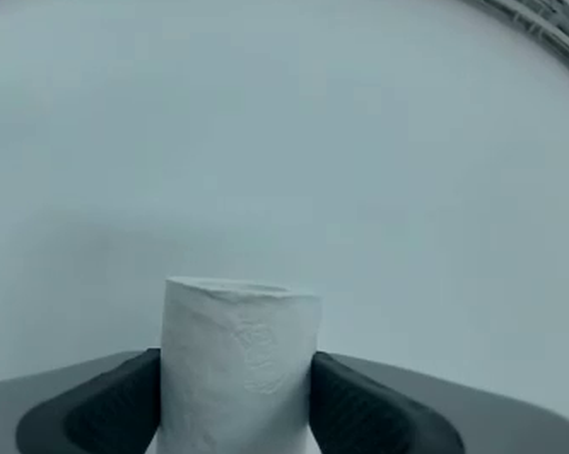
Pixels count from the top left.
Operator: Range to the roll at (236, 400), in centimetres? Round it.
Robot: 7
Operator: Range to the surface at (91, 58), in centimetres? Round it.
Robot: 31
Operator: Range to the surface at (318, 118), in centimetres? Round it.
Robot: 33
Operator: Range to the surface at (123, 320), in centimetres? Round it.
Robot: 20
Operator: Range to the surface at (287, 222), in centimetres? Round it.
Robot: 27
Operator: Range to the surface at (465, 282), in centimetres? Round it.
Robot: 29
